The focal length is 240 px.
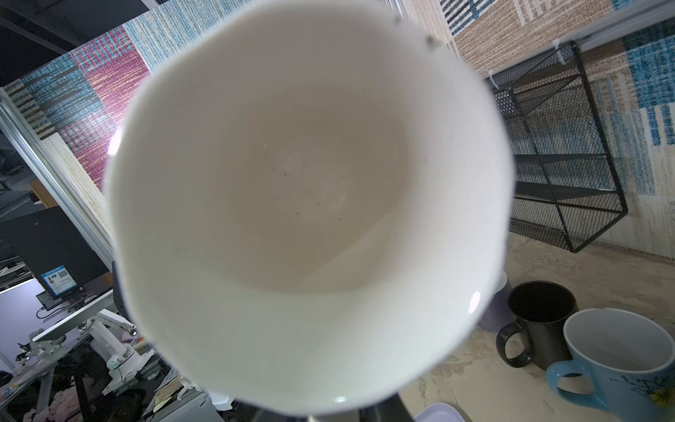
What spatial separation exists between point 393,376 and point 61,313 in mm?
1191

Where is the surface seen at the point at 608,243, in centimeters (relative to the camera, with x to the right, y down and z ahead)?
(57.1, 6.8, 49.2)

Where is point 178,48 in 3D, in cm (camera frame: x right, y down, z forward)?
(-41.2, -39.7, 62.9)

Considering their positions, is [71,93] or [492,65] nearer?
[492,65]

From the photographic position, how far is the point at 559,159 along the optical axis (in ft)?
1.635

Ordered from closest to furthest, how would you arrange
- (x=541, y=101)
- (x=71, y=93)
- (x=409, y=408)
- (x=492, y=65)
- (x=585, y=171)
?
(x=541, y=101) → (x=409, y=408) → (x=585, y=171) → (x=492, y=65) → (x=71, y=93)

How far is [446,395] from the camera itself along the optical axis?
39.9cm

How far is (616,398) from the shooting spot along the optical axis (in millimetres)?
261

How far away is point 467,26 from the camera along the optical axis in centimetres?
53.4

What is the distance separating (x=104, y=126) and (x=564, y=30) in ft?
3.332

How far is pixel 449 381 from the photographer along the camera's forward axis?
1.364ft

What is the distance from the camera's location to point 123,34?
0.606 m

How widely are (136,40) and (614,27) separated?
95.1 cm

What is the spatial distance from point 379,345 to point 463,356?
0.494m

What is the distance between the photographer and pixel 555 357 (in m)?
0.337

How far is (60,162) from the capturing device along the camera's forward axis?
619mm

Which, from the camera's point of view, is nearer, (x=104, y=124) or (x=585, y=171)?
(x=585, y=171)
